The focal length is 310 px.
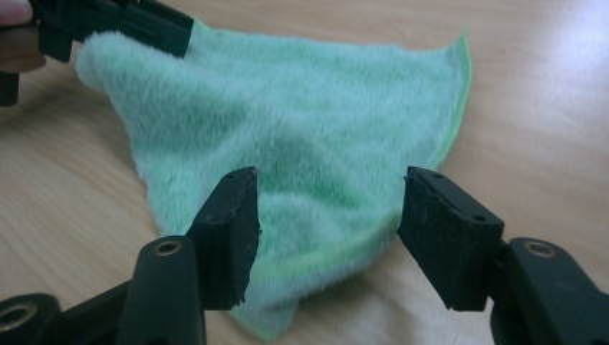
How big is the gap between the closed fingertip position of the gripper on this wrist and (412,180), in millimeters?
30

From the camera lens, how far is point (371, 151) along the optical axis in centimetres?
17.2

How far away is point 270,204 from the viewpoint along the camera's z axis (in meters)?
0.14

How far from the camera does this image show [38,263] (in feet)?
0.53

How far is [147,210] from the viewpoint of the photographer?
0.17m

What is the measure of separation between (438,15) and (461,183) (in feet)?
0.58

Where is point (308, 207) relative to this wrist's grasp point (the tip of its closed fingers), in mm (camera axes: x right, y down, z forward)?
(-7, 8, 19)

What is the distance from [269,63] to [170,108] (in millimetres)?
96

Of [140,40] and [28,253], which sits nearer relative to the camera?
[28,253]

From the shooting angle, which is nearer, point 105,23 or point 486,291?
point 486,291

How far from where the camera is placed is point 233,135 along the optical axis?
0.17 meters

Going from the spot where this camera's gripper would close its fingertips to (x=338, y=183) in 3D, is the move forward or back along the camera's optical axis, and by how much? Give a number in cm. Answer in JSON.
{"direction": "forward", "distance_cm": 3.0}

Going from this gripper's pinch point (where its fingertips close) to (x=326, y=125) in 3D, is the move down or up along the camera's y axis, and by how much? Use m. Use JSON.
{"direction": "up", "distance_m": 0.035}

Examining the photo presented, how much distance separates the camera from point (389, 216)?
0.12 meters

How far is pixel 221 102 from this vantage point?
0.559ft

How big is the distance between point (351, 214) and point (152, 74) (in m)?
0.13

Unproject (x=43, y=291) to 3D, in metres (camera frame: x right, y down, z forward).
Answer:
(-0.127, 0.058, 0.151)

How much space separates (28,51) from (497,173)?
0.980 feet

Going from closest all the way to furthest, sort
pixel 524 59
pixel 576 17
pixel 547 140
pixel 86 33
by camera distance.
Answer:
pixel 547 140, pixel 86 33, pixel 524 59, pixel 576 17

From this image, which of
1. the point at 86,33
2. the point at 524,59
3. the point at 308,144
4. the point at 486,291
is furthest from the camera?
the point at 524,59

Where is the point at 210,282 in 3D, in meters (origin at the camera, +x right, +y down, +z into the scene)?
(-0.021, 0.025, 0.071)

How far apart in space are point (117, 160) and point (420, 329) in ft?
0.65

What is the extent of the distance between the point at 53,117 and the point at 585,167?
351 mm

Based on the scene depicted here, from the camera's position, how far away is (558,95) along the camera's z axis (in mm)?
187

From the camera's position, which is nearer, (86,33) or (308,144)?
(308,144)

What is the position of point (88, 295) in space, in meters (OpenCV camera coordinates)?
(-0.102, 0.058, 0.146)

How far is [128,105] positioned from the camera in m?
0.18
